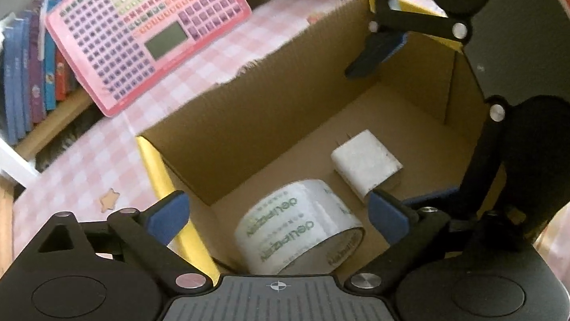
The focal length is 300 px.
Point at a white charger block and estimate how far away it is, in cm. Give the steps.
Location: (366, 167)
Edges: (345, 182), (386, 147)
Size in pixels = √((386 - 345)² + (182 - 147)²) = 54 px
Actual size ≈ 4.6 cm
Depth = focal length · actual size / size in pixels = 300 · 4.6 / 54 = 25.6 cm
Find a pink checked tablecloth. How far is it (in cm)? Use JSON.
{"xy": [91, 165], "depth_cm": 38.6}
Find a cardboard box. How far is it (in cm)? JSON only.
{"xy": [262, 124], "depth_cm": 26.3}
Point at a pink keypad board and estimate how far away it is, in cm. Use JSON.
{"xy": [146, 21], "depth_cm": 44.2}
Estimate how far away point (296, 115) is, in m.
0.282
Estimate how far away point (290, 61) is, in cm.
24.2
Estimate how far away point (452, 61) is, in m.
0.211
